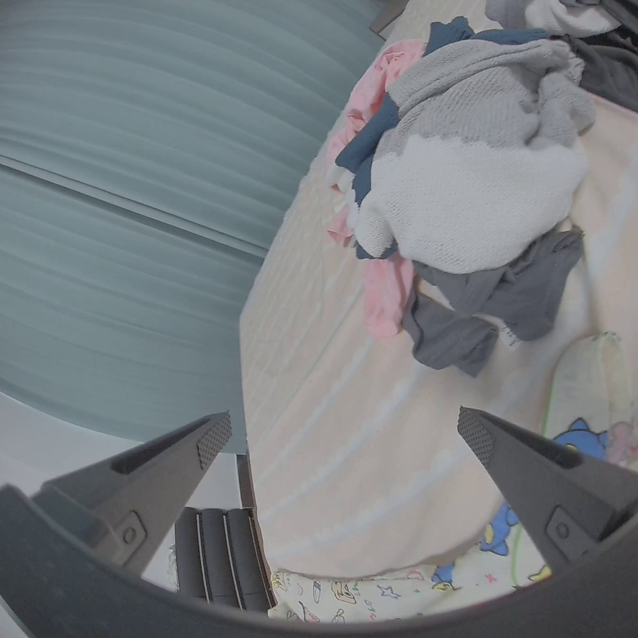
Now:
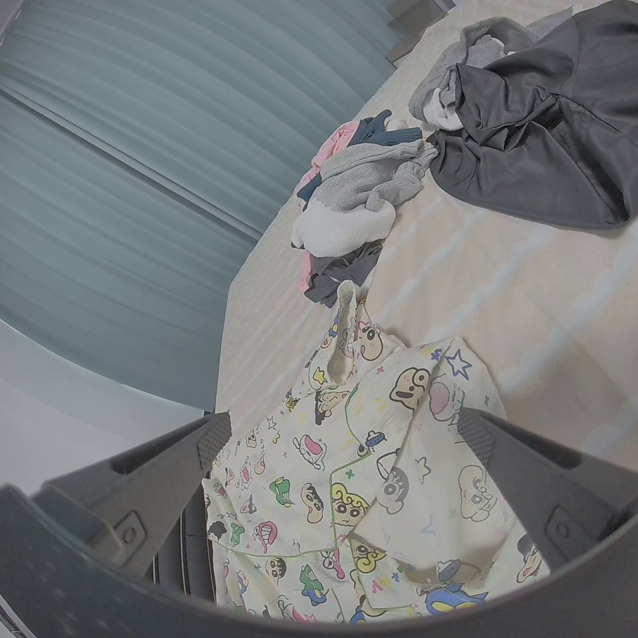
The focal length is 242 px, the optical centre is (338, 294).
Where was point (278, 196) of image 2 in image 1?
[278, 201]
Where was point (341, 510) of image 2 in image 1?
out of view
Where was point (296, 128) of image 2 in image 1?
[286, 119]
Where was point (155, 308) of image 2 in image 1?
[160, 356]
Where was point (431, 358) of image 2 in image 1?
out of view
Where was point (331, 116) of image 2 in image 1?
[323, 99]
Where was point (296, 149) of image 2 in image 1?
[289, 144]
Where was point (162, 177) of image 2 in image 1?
[137, 204]
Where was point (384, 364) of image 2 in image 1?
out of view
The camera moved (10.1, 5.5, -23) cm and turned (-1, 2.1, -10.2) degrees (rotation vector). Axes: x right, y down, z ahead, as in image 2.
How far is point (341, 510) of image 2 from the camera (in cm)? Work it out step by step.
Same point in image 1: out of view, so can't triangulate
Depth ~ 17.7 cm
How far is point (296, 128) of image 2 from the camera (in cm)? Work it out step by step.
Same point in image 1: (286, 119)
Lens distortion: too large to triangulate
Depth ~ 116.4 cm
